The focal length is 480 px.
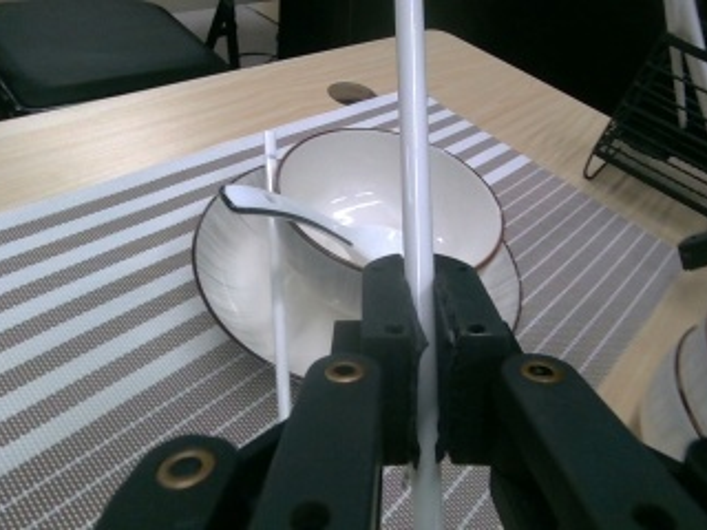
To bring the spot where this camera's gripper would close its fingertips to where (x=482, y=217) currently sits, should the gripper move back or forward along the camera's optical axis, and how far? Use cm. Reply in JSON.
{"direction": "forward", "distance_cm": 13.8}

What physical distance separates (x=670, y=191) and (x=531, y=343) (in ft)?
0.704

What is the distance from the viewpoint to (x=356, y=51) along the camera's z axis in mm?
534

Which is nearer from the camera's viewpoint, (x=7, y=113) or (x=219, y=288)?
(x=219, y=288)

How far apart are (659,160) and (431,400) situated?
0.449 metres

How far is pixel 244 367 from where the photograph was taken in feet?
0.787

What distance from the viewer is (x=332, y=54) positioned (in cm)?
51.6

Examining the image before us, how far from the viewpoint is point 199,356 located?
0.240 m

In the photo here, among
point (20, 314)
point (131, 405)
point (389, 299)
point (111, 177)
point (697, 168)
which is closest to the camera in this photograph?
point (389, 299)

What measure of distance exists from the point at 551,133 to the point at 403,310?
46.3cm

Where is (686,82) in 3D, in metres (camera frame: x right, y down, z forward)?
(0.257, -0.141, 0.358)

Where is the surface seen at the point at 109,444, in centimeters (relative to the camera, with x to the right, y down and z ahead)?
(-10.2, 7.6, 20.4)

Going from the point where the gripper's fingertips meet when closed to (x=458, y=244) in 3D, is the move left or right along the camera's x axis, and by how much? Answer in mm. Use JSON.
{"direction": "right", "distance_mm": 44}

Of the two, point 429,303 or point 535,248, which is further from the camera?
point 535,248

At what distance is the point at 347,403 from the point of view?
64 mm

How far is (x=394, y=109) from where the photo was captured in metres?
0.453

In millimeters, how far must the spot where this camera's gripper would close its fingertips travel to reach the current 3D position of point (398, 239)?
158

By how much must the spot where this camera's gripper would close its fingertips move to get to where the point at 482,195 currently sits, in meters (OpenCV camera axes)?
(0.056, -0.045, 0.142)

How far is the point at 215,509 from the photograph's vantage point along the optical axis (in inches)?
2.01

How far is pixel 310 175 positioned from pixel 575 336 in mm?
189

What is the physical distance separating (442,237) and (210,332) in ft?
0.443

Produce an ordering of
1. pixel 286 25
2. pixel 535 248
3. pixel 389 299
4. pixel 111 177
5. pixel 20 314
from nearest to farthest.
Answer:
pixel 389 299, pixel 20 314, pixel 111 177, pixel 535 248, pixel 286 25

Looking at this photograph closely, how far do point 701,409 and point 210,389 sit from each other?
20.9cm

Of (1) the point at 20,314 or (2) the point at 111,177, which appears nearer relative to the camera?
(1) the point at 20,314

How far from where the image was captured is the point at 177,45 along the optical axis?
37.53 inches

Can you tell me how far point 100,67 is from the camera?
840mm

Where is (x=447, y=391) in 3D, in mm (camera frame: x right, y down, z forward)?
(16, 21, 80)
